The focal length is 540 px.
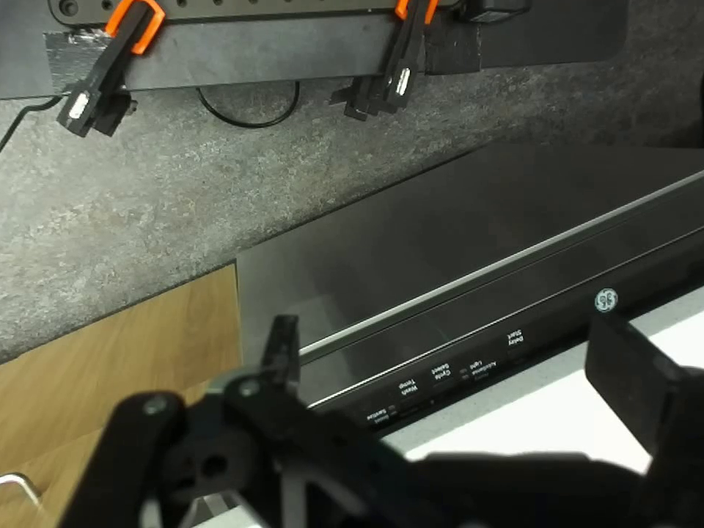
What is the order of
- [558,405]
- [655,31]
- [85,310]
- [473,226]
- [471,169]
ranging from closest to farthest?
[558,405] < [473,226] < [471,169] < [85,310] < [655,31]

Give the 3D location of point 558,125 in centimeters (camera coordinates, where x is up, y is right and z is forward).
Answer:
(32.7, 48.4, 127.9)

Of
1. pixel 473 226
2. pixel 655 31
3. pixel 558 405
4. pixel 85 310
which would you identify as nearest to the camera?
pixel 558 405

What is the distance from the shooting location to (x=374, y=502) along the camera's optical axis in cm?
7.8

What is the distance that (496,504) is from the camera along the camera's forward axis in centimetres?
8.3

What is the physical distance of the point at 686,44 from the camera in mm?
1286

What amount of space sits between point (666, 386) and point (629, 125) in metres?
1.381

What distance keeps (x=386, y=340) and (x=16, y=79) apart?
353 millimetres

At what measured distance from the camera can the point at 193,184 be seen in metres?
1.134

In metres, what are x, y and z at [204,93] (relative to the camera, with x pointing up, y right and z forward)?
(0.346, -0.298, 1.084)

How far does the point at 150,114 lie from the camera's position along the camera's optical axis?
1.077 m

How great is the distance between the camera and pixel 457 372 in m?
0.439

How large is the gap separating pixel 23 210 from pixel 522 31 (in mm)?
1011

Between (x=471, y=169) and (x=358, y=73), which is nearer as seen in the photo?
(x=358, y=73)

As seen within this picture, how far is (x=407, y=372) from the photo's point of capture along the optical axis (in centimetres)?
43.0

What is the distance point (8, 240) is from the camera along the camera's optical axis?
3.537 feet

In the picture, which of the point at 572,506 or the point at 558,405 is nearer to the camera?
the point at 572,506

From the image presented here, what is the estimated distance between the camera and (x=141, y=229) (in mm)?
1135

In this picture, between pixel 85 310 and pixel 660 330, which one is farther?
pixel 85 310

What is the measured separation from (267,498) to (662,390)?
0.304 ft

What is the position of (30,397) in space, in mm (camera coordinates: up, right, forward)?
(-200, -483, 795)

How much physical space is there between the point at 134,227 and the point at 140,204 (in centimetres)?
5.1

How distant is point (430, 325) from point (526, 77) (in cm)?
94.5
